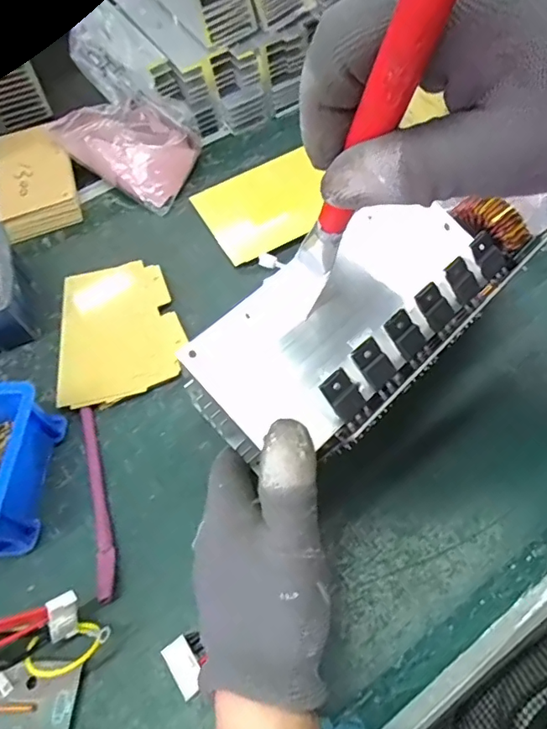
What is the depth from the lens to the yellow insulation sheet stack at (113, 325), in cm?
40.6
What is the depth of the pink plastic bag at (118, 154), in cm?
49.9
